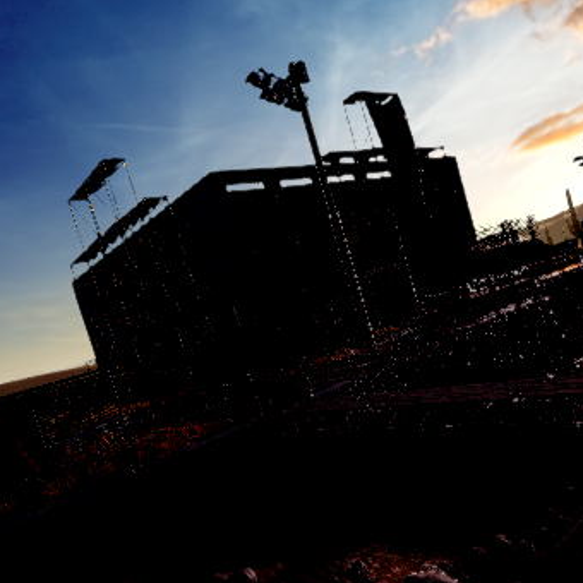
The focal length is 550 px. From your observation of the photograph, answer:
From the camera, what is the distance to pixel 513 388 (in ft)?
34.6

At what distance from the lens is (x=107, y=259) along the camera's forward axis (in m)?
44.7

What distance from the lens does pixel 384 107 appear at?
3996cm

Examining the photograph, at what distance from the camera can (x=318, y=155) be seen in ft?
68.4

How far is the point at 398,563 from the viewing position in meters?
15.6

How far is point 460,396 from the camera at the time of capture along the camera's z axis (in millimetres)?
11205

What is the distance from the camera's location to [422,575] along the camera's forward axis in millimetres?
12789

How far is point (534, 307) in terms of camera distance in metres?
25.6

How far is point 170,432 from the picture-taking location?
16.7 m
